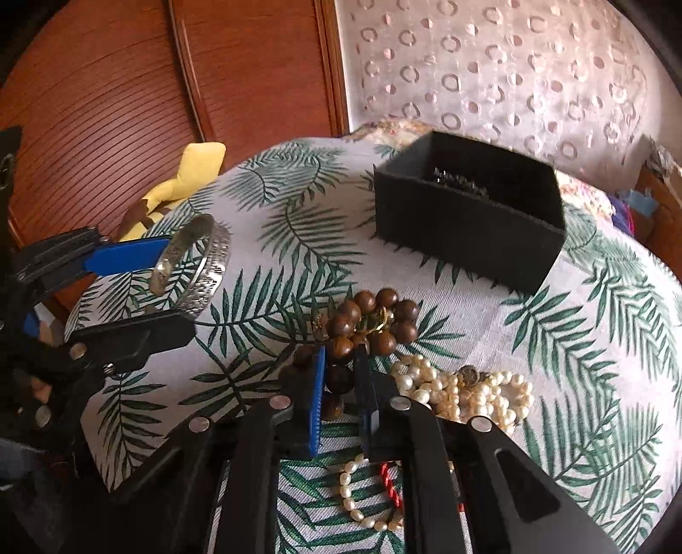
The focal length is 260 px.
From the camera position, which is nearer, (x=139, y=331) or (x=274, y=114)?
(x=139, y=331)

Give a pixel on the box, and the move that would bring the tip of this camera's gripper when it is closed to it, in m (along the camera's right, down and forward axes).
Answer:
(464, 230), offset (0.075, -0.071, 0.016)

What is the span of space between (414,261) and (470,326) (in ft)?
0.204

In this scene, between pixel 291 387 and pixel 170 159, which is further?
pixel 170 159

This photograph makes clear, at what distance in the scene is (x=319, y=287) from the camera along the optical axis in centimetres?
17.4

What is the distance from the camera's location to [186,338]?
8.9 cm

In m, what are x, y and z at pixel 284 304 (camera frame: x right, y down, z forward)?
(-0.036, 0.011, 0.168)

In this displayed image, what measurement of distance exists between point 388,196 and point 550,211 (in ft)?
0.418

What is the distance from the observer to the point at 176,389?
13.3cm

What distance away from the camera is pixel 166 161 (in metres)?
0.627

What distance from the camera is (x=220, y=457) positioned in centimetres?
6.2

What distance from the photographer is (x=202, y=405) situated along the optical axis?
0.126 metres

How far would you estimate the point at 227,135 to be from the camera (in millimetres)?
744

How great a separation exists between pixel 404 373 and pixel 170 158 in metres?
0.895

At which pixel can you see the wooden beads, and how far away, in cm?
(366, 318), 14.1 cm

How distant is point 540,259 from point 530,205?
0.347 ft

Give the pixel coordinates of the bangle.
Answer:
(196,264)

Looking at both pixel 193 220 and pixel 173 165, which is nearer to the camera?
pixel 193 220

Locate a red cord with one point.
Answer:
[390, 481]

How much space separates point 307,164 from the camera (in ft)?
1.028

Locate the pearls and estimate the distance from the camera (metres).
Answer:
(460, 388), 0.104 metres

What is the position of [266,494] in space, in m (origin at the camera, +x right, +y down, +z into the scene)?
(-0.017, 0.048, 0.045)
